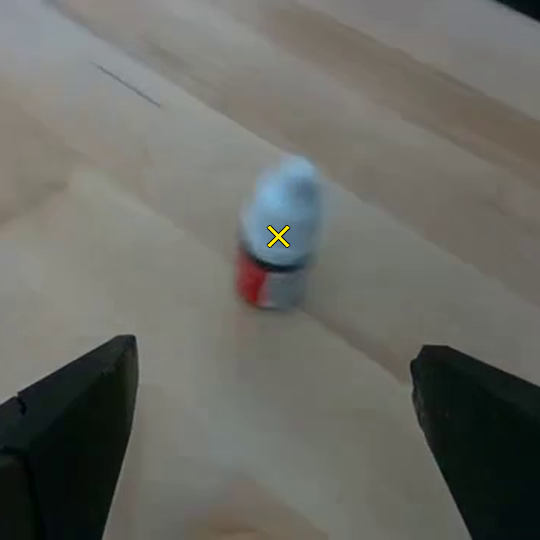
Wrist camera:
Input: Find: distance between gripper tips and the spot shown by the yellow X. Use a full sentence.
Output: The distance separating the spot shown by the yellow X from the fingertips is 28 millimetres.
